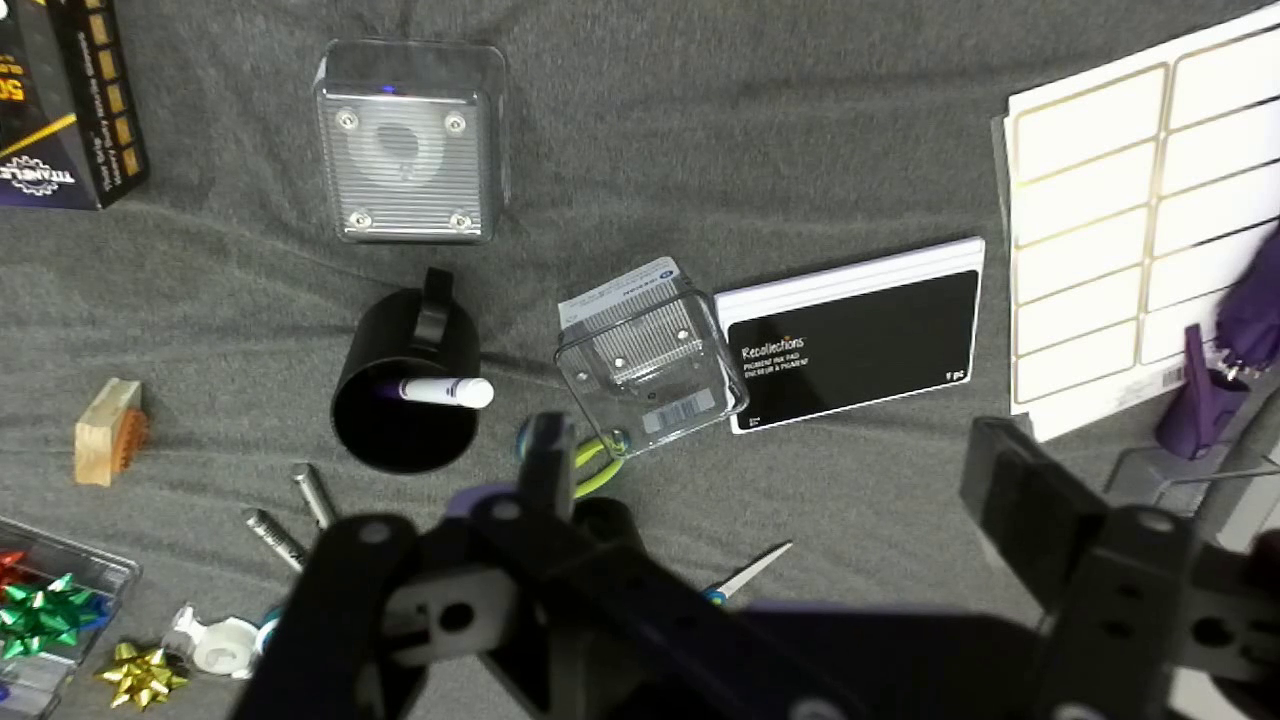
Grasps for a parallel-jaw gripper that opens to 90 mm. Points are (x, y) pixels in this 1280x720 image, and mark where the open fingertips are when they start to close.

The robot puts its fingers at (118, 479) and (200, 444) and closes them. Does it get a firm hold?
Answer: No

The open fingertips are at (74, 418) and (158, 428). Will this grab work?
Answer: Yes

